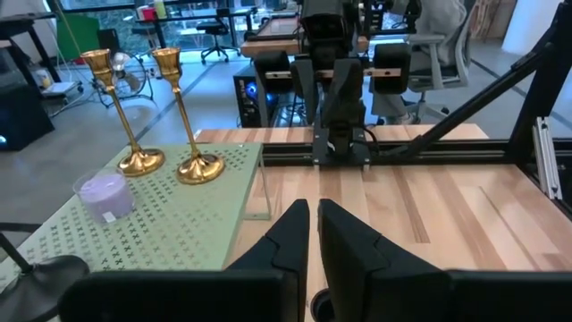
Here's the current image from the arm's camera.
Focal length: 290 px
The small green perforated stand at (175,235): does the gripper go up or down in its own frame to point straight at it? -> Shift down.
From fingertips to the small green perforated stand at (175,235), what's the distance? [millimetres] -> 246 millimetres.
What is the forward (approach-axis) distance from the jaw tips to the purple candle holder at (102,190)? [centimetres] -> About 19.5 centimetres, forward only.
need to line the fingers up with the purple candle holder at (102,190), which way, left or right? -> Left, no doubt.
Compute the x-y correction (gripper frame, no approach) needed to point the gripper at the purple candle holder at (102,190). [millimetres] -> Move 219 millimetres to the left and 83 millimetres down.
